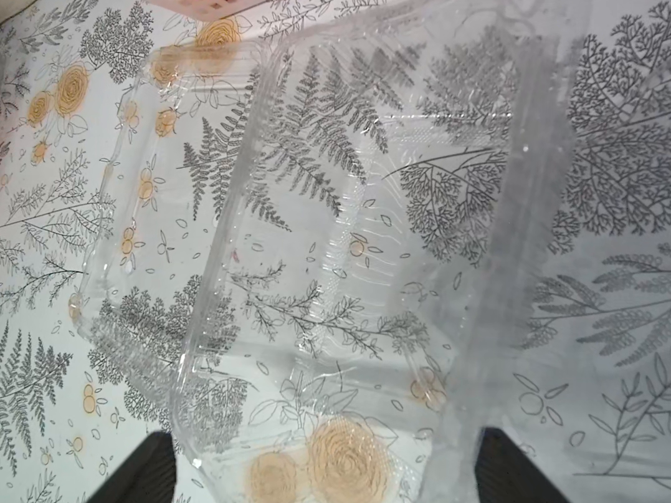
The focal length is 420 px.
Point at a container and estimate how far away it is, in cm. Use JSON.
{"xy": [407, 124], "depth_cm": 20.7}
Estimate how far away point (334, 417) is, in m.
0.20
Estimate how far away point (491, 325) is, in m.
0.18
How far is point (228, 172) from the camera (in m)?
0.25
